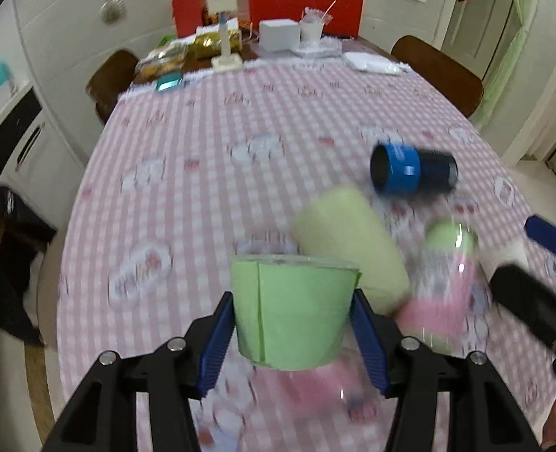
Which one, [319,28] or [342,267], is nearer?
[342,267]

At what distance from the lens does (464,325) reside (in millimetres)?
207

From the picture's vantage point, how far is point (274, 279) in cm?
9.3

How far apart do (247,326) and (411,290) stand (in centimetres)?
16.0

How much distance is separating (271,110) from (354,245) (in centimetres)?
31.4

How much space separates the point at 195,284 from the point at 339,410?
190mm

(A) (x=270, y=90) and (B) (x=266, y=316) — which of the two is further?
(A) (x=270, y=90)

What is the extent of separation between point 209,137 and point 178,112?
0.397 ft

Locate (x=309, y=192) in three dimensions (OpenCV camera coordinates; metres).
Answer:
(0.039, -0.041, 0.304)

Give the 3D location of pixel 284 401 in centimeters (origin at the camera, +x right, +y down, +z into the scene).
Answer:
(0.3, 15.8, 18.3)

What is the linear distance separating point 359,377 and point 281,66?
620 mm

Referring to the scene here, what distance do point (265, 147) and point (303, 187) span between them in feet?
0.296

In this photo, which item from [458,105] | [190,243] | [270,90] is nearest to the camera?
[190,243]

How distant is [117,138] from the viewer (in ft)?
1.237

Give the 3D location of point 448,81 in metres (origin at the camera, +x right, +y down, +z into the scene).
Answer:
(0.546, -0.480, 0.557)

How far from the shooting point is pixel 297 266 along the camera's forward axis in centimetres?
9.3

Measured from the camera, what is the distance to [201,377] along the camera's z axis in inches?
2.57

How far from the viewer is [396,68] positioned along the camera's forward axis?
1.658 feet

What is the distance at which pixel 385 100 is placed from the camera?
0.438 metres

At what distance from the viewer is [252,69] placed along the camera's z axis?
1.639ft

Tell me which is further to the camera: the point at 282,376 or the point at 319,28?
the point at 319,28

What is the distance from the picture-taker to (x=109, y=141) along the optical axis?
375 mm

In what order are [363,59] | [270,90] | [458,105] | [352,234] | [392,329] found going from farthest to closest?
[458,105] > [363,59] > [270,90] > [352,234] > [392,329]
